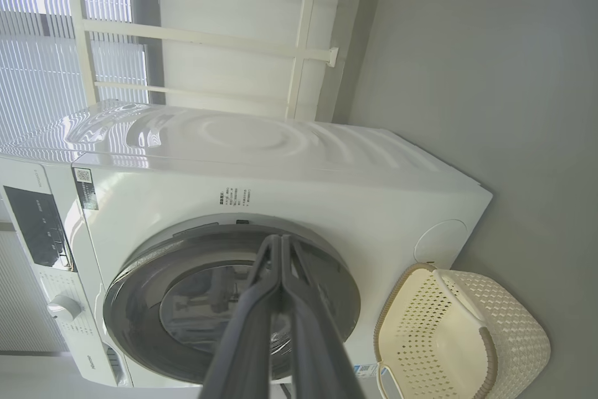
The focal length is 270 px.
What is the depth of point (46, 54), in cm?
95.7
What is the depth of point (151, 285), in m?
0.434
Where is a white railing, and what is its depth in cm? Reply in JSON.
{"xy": [299, 53], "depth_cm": 99.6}
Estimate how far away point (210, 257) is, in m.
0.414
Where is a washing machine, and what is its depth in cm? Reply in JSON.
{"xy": [151, 190], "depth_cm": 38.4}
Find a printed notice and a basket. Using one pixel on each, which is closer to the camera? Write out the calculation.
Printed notice: at (235, 195), depth ≈ 40.1 cm
Basket: at (462, 341), depth ≈ 52.0 cm
Depths: 40.1 < 52.0
Closer: printed notice
